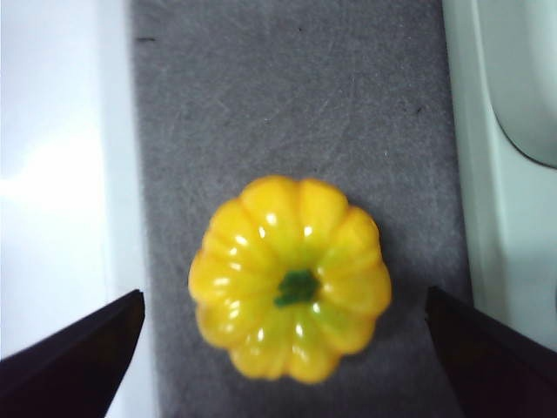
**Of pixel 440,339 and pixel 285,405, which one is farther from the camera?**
Pixel 285,405.

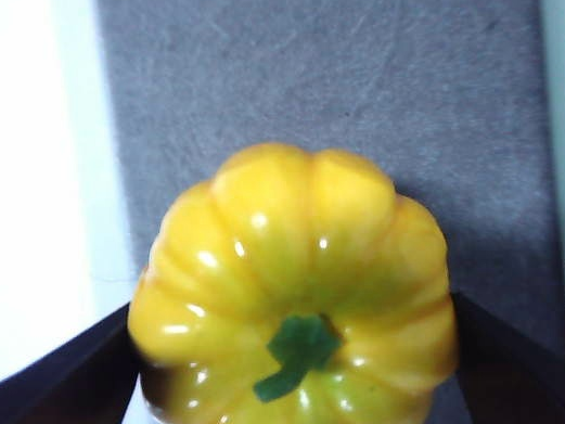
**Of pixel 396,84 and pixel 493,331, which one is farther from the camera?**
Pixel 396,84.

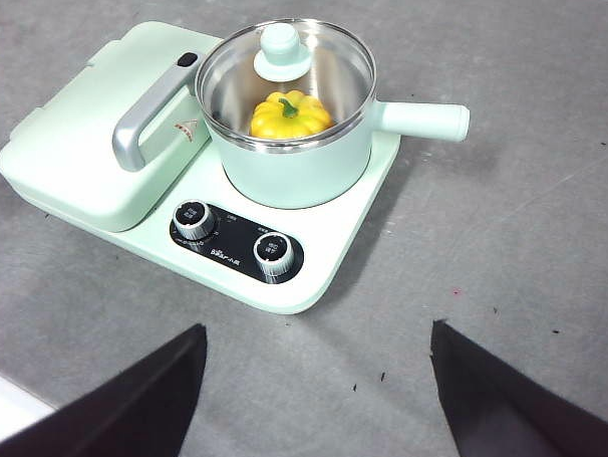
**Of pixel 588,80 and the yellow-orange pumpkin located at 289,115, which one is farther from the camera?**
Pixel 588,80.

